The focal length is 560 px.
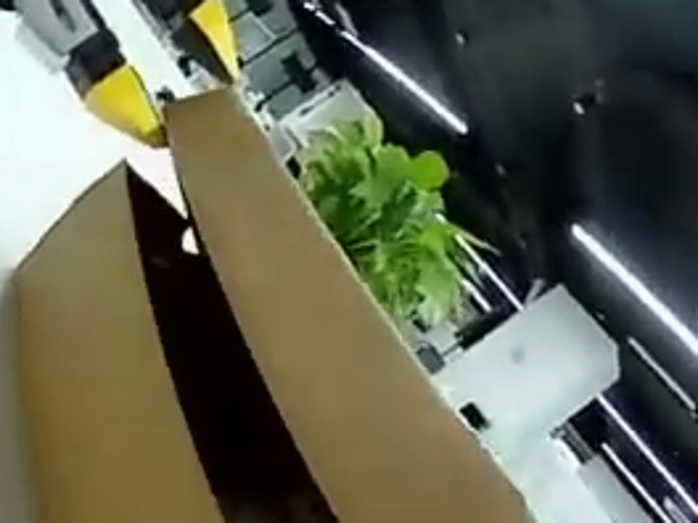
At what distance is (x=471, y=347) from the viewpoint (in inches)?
193.87

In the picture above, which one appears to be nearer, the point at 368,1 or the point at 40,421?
the point at 40,421

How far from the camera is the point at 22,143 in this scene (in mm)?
377

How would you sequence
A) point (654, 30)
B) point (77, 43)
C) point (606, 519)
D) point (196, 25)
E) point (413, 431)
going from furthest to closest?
point (654, 30) > point (606, 519) > point (196, 25) > point (77, 43) > point (413, 431)

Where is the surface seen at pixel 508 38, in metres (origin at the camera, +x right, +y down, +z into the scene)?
(1.064, -1.649, 3.690)

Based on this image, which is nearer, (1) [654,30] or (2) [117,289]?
(2) [117,289]

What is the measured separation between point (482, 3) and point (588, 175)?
1.52m

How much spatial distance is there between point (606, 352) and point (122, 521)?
530.9cm

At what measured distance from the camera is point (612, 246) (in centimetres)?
402.5

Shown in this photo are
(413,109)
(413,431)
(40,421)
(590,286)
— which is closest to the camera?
(413,431)

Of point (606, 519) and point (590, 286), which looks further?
point (590, 286)

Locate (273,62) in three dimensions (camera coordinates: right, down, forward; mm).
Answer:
(-832, -2012, 5368)

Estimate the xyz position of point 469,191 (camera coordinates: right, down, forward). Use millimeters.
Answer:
(1154, -695, 5333)

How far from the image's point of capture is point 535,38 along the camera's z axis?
3.39 m

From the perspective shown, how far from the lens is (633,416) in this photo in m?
4.70

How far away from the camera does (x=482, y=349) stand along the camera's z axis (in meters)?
4.92

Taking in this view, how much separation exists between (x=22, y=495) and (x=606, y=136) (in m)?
3.69

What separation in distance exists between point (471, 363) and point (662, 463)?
2.14 metres

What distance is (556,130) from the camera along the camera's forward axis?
3.84 meters

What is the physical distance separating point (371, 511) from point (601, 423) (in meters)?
5.52

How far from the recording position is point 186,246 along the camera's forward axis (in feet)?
1.13

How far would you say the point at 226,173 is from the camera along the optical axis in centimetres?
22.5

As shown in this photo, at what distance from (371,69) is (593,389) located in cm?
383.6
